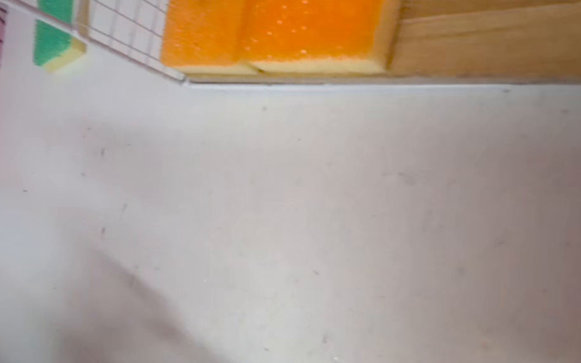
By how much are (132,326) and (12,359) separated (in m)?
0.232

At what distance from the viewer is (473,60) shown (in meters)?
0.172

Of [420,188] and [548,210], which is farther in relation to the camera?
[420,188]

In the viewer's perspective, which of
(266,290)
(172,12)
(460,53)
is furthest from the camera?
(172,12)

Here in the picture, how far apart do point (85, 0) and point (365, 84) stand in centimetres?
31.2

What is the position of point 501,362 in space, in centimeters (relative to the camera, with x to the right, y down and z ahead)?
(7.6, 6.2, 15.8)

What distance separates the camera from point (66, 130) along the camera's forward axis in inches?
15.46

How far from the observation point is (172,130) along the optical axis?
0.294 metres

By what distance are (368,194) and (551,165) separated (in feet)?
0.224

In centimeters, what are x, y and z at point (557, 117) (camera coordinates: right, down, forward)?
(9.1, -1.9, 16.4)

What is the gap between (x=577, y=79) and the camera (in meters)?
0.154

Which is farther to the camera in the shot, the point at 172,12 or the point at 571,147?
the point at 172,12

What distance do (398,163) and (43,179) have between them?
1.215ft

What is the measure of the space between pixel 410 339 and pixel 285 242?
7.7cm

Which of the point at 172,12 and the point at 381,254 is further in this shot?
the point at 172,12

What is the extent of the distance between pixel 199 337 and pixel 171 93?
160 millimetres

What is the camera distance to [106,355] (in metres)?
0.304

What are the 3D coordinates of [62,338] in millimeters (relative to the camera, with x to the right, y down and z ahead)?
(-206, 132, 347)

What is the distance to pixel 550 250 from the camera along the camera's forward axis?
0.516ft

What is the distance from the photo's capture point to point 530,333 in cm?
15.5

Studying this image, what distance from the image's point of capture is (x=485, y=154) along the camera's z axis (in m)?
0.175

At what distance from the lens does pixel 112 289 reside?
312 millimetres

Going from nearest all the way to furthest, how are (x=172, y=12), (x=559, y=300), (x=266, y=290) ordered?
(x=559, y=300), (x=266, y=290), (x=172, y=12)
